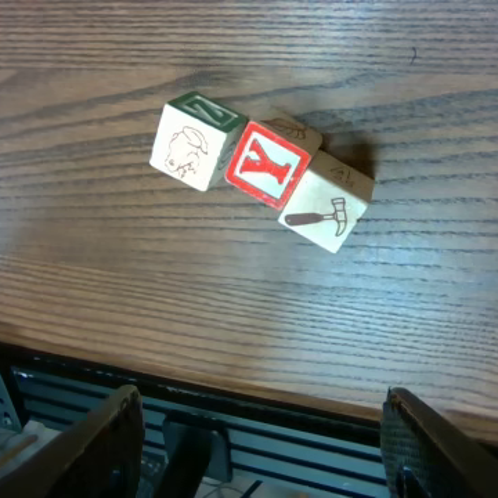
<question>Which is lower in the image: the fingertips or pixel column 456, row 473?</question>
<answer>pixel column 456, row 473</answer>
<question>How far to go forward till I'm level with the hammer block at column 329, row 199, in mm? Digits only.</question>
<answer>109</answer>
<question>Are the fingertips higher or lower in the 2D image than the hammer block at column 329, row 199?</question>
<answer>lower</answer>
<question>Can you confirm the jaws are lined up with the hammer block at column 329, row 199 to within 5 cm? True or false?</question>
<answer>true</answer>
